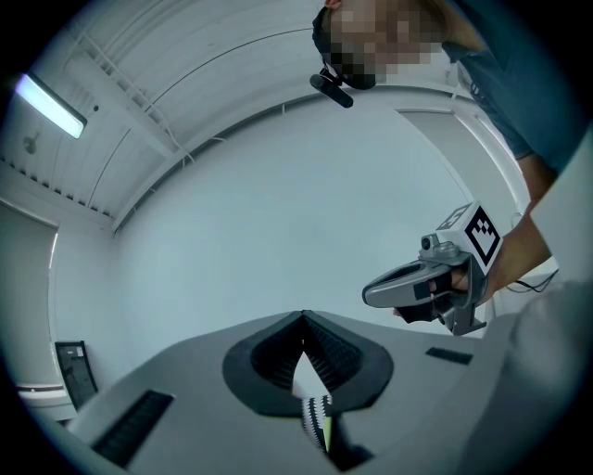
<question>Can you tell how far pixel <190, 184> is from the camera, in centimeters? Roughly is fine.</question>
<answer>Somewhere near 100 centimeters.</answer>
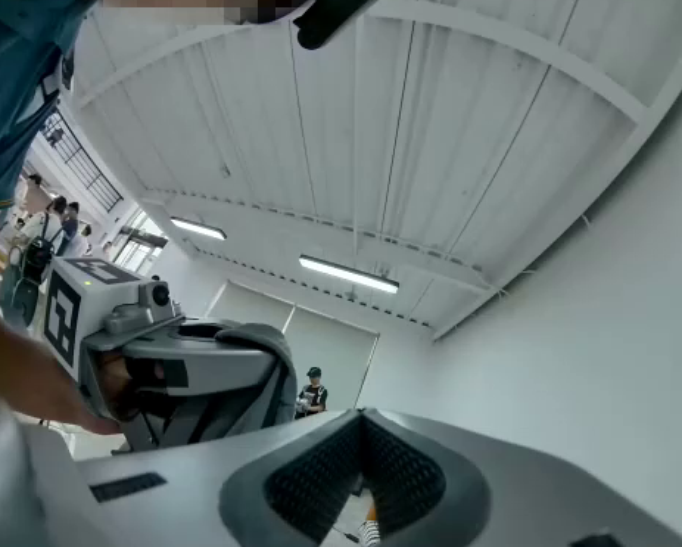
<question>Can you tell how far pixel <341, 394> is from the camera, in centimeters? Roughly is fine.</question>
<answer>Somewhere near 320 centimeters.</answer>
